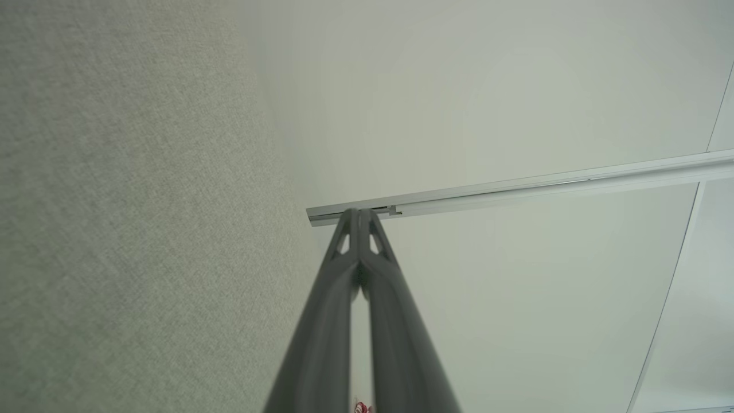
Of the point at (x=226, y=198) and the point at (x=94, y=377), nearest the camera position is the point at (x=94, y=377).
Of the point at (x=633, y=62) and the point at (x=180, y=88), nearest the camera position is the point at (x=180, y=88).
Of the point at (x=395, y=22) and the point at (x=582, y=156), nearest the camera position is the point at (x=395, y=22).
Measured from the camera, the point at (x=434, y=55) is 594 millimeters away.
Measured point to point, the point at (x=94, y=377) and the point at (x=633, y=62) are 905 millimeters apart.
